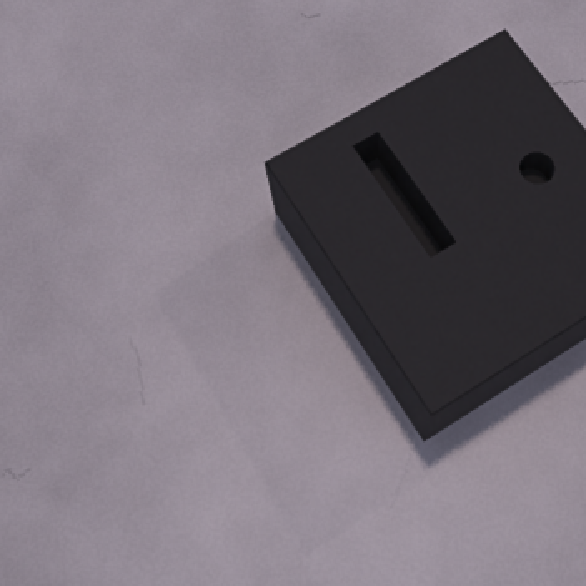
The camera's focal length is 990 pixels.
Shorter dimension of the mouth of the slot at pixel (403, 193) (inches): 0.3
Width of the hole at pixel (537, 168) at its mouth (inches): 0.3
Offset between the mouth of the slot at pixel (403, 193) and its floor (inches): 0.6
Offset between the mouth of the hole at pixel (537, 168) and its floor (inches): 0.4
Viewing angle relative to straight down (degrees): 19
